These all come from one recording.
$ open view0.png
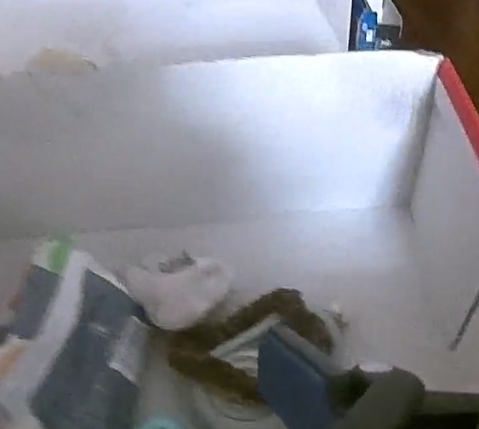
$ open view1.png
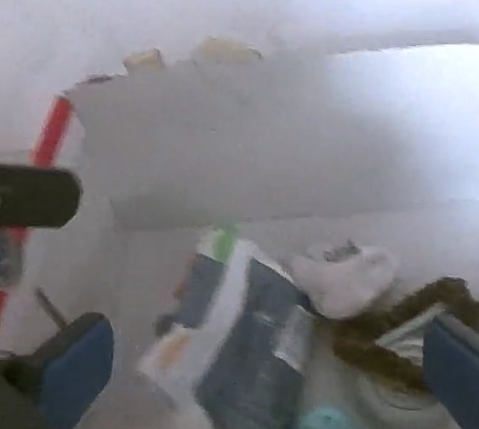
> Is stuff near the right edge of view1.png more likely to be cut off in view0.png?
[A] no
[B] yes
[A] no
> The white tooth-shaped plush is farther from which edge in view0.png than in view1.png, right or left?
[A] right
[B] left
[A] right
